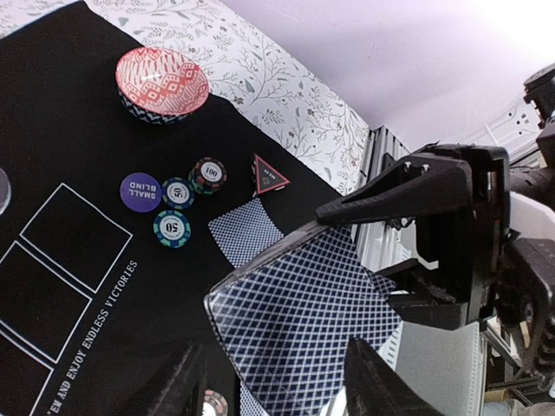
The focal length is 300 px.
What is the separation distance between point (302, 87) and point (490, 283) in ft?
1.75

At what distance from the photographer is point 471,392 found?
1.615ft

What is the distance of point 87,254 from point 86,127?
0.484 ft

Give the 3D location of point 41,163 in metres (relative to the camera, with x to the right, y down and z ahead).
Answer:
(-0.243, -0.043, 0.239)

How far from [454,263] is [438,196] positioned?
5.3 cm

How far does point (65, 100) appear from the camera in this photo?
0.911 feet

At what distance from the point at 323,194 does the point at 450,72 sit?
47.1cm

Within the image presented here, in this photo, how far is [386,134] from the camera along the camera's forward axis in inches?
28.09

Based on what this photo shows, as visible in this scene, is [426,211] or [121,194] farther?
[121,194]

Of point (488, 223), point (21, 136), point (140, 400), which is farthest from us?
point (21, 136)

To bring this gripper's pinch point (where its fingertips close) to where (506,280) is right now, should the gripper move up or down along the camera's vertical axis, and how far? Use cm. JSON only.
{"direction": "up", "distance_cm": 2.1}

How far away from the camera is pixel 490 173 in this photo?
121 mm

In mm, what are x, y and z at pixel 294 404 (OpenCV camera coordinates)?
(8, 78, 97)

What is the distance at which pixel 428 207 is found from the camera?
124 millimetres

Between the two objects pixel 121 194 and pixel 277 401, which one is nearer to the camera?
pixel 277 401

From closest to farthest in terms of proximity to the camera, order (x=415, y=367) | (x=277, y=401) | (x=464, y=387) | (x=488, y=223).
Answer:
(x=277, y=401)
(x=488, y=223)
(x=415, y=367)
(x=464, y=387)

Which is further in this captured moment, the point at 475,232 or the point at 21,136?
the point at 21,136

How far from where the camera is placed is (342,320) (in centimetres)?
12.4

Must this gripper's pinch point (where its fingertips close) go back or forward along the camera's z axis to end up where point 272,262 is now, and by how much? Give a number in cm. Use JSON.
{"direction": "forward", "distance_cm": 2.4}

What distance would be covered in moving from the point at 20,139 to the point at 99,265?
167 millimetres

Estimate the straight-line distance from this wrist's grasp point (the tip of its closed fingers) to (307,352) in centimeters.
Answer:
2.2

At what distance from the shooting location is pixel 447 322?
13.3 centimetres

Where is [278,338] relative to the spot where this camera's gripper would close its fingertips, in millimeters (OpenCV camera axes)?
(1, 0, 12)

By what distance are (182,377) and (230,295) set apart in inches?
1.56

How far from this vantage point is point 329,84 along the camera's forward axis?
70.2 centimetres

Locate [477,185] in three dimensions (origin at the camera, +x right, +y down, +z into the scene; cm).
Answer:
(10.4, -1.0, 12.8)

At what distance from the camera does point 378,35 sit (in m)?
0.58
